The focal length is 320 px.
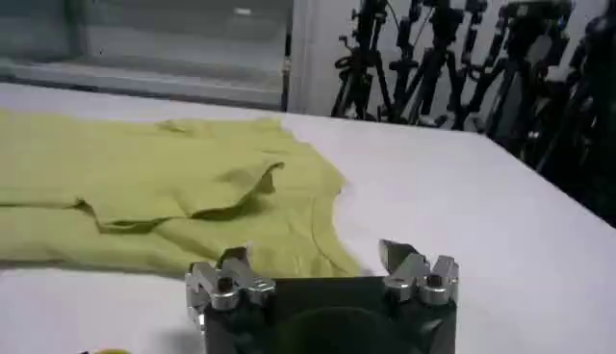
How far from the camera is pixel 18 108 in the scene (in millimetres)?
488

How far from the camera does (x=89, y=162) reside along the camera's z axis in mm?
345

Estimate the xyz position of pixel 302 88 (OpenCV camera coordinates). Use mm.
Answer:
(-42, -428, 1449)

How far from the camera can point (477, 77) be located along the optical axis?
1275mm

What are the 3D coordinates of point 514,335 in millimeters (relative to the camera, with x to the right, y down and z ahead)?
(127, 95, 197)

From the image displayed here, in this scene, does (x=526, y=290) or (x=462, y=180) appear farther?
(x=462, y=180)

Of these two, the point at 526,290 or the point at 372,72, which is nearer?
the point at 526,290

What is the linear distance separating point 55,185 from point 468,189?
435mm

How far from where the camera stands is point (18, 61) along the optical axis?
1080 mm

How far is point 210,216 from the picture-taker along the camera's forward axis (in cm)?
27.4

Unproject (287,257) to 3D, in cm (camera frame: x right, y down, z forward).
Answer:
(-1.8, 5.5, 23.8)

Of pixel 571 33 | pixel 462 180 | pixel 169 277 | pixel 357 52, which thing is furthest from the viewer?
pixel 571 33

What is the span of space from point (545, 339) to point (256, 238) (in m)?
0.205

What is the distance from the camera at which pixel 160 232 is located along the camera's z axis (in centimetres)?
24.6

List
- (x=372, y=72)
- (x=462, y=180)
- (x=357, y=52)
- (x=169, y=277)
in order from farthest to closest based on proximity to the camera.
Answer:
1. (x=372, y=72)
2. (x=357, y=52)
3. (x=462, y=180)
4. (x=169, y=277)

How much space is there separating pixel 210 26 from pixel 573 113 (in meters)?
1.402

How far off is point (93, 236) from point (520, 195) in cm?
43.7

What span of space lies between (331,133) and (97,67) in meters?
1.069

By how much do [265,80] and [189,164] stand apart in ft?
2.947

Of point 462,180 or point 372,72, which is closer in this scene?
point 462,180

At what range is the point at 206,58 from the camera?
1.348m

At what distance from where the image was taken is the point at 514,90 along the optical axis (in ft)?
3.719

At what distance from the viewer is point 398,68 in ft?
3.546
